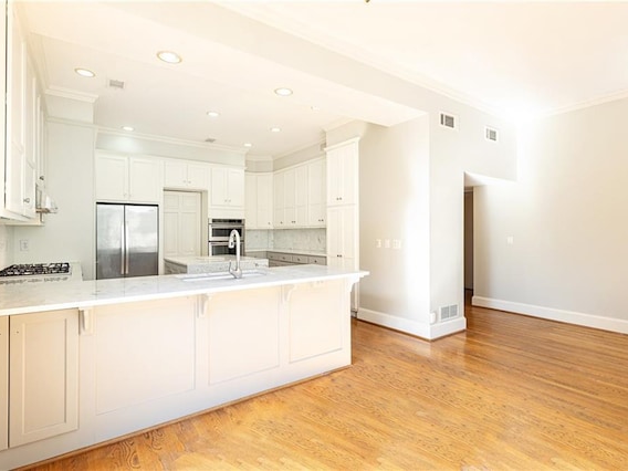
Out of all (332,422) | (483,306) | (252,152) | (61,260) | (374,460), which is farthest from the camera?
(252,152)

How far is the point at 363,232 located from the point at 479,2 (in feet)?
9.52

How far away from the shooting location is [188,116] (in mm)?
4816

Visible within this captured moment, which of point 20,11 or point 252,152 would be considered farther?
point 252,152

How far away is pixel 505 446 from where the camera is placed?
2.04m

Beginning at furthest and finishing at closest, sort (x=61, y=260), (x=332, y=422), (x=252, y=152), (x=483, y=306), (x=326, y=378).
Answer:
(x=252, y=152) > (x=483, y=306) > (x=61, y=260) > (x=326, y=378) > (x=332, y=422)

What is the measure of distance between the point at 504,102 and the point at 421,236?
2.11 meters

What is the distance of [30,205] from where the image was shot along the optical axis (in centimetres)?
254

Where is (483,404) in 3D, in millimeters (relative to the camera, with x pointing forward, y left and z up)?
(2544, -1238, -1227)

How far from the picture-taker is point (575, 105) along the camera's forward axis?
14.5 feet

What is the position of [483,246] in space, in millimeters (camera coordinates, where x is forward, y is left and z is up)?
(5591, -2719, -168)

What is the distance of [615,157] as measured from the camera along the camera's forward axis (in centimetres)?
416

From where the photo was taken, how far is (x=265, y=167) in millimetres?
7301

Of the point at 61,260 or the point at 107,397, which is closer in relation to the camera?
the point at 107,397

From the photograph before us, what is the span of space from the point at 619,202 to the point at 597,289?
109 centimetres

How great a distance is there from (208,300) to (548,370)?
9.91ft

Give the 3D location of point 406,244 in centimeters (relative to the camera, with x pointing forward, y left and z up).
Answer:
(428, -113, -11)

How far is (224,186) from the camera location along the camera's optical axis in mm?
6439

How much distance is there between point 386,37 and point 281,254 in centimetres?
466

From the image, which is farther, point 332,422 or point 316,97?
point 316,97

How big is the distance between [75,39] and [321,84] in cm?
176

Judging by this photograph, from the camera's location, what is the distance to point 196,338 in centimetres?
249

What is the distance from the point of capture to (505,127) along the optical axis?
16.0 feet
